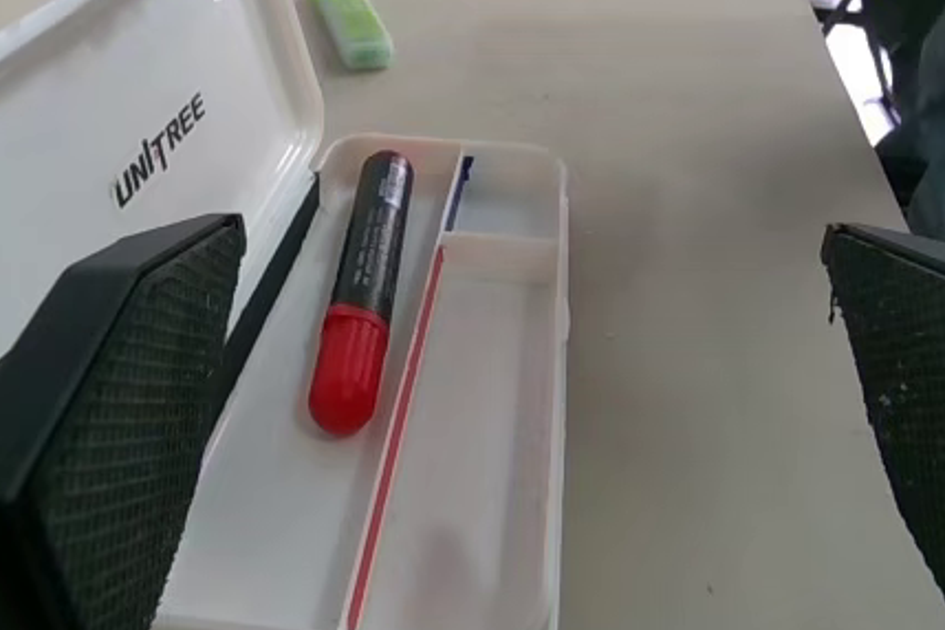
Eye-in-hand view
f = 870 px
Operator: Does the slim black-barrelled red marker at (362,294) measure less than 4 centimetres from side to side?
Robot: yes
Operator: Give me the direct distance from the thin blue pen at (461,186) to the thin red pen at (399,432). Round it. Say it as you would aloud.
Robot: eleven centimetres
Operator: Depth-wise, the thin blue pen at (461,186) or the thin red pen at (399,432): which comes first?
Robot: the thin red pen
